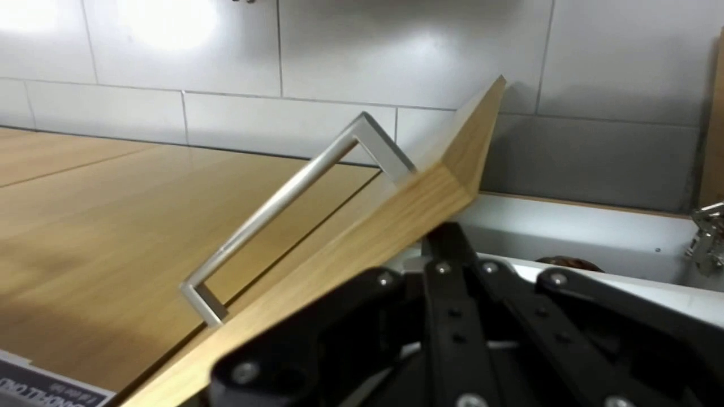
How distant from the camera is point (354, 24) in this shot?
0.958 meters

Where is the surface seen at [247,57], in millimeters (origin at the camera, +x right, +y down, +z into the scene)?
(-305, -378, 1066)

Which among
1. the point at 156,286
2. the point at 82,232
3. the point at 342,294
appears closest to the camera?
the point at 342,294

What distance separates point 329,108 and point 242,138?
0.904 feet

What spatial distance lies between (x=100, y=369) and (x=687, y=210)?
3.449 feet

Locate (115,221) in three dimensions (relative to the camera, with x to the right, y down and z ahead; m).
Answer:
(-0.367, 0.025, 0.609)

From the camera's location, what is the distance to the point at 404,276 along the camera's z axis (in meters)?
0.123

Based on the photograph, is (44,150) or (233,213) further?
(44,150)

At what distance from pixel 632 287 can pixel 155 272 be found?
61.2cm

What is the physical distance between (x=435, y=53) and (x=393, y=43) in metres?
0.099

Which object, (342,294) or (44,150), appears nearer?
(342,294)

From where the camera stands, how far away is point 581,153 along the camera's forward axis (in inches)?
35.63

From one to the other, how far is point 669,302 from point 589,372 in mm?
615

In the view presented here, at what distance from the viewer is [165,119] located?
47.50 inches

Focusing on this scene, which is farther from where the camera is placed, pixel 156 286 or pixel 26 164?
pixel 26 164

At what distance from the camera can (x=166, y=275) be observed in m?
0.466

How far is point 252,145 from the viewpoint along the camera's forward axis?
1146 mm

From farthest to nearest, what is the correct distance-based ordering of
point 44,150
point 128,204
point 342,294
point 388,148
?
point 44,150 → point 128,204 → point 388,148 → point 342,294

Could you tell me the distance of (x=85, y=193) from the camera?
73.1 cm

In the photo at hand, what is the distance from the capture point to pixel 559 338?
89mm

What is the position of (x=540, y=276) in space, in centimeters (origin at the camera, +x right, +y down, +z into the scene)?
(5.2, 2.1, 12.4)

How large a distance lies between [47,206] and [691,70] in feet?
3.850

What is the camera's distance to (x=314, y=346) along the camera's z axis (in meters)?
0.093
